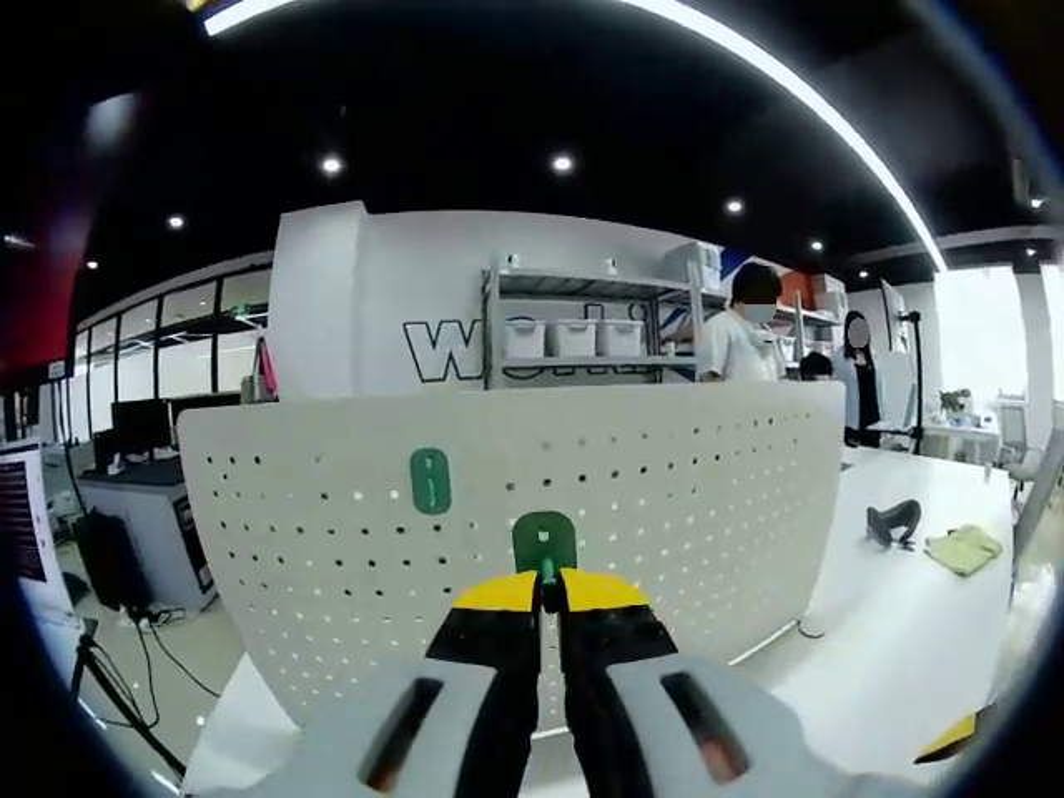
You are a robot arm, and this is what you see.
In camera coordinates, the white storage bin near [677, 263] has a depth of 266.6 cm.
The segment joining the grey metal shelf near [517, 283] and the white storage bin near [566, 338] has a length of 50.7 cm.
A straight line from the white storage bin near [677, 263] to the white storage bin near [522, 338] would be 161.1 cm long.
